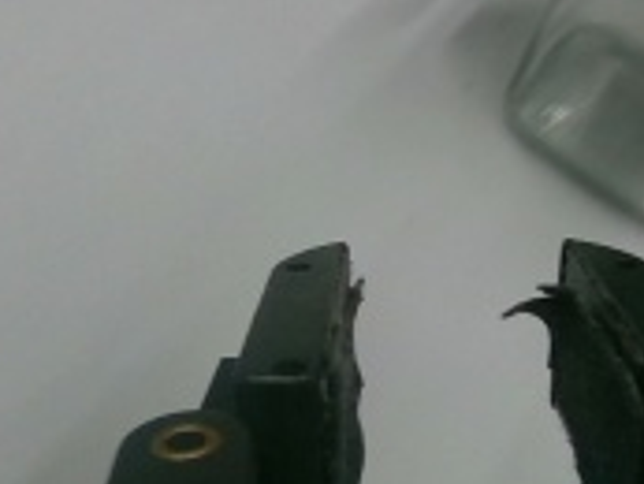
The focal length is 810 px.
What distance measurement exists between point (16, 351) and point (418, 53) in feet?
0.476

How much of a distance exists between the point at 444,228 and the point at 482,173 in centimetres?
2.4

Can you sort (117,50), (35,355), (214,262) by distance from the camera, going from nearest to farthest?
(35,355) < (214,262) < (117,50)

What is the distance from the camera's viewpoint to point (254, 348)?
0.281 ft

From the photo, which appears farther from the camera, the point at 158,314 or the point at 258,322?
the point at 158,314

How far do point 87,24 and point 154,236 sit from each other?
0.230 ft

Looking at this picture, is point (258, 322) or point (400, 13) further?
point (400, 13)

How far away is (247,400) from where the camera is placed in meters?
0.079

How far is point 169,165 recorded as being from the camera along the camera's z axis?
0.700ft

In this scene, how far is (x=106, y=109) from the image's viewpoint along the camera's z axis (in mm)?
219

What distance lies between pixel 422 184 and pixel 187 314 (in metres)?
0.076

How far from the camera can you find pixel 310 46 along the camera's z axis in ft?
0.804

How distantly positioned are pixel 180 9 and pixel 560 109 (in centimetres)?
11.2

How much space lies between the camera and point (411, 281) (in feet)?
0.681

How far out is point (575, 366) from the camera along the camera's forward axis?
98 millimetres

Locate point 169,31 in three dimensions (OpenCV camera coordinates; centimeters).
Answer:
(-4.2, -5.8, 23.8)

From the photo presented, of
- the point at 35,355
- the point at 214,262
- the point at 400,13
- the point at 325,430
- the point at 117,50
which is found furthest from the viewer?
the point at 400,13

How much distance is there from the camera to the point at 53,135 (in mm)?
212

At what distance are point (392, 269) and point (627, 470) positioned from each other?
0.426 feet

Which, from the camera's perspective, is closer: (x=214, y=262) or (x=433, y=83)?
(x=214, y=262)

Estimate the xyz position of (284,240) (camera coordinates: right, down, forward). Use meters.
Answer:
(-0.009, 0.000, 0.207)

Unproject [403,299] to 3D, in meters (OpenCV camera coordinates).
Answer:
(0.021, 0.015, 0.204)

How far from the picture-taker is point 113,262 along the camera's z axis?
0.643ft
